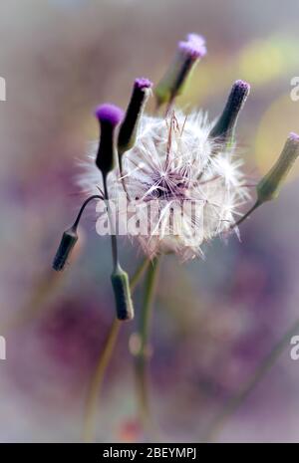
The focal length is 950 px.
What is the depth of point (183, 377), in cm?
21.4
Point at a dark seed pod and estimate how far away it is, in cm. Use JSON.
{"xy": [122, 294], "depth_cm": 14.3}
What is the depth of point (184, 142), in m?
0.156
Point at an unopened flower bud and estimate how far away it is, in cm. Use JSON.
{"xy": [134, 115], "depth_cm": 13.9}
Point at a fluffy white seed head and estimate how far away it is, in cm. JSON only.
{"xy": [175, 184], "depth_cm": 15.3}
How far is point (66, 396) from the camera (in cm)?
21.0
